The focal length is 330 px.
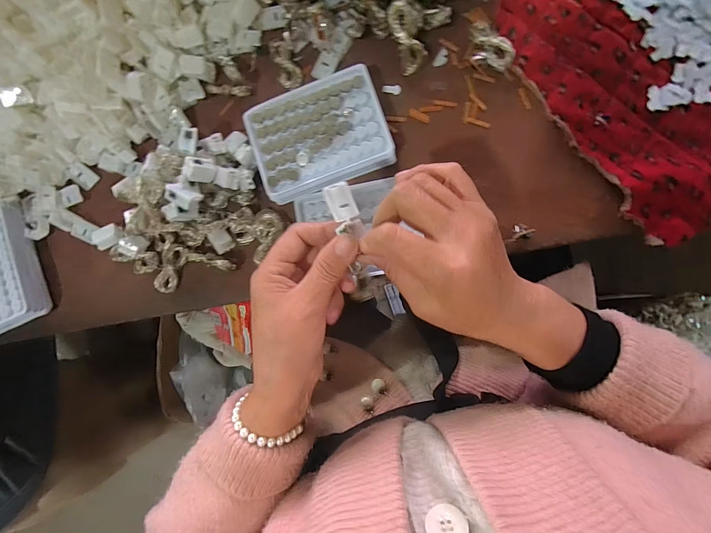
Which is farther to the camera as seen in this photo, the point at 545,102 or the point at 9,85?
the point at 9,85

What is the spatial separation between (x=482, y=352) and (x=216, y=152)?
353 mm

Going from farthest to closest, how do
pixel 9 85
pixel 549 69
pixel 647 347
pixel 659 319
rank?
pixel 659 319
pixel 9 85
pixel 549 69
pixel 647 347

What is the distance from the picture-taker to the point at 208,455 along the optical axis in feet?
0.83

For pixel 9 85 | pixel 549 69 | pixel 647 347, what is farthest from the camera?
pixel 9 85

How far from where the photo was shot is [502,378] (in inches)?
13.48

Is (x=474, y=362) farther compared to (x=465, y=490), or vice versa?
(x=474, y=362)

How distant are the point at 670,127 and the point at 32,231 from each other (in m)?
0.67

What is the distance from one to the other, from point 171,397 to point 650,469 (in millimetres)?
916

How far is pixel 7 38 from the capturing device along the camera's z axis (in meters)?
0.33

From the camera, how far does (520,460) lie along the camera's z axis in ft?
0.69

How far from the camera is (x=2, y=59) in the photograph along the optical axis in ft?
1.11

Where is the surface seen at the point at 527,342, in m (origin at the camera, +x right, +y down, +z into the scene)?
(0.126, 0.056, 0.244)

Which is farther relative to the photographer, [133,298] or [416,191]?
[133,298]

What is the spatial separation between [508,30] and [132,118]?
404mm

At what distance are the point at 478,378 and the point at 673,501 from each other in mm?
175

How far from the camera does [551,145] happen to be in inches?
12.59

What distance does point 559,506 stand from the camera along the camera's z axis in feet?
0.60

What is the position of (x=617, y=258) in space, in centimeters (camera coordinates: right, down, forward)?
(47.3, -1.4, 60.0)

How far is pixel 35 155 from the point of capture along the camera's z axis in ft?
1.23

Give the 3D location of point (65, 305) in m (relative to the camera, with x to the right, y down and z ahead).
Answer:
(-0.338, 0.046, 0.388)

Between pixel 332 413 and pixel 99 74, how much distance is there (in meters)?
0.43

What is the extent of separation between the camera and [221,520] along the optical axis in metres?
0.24
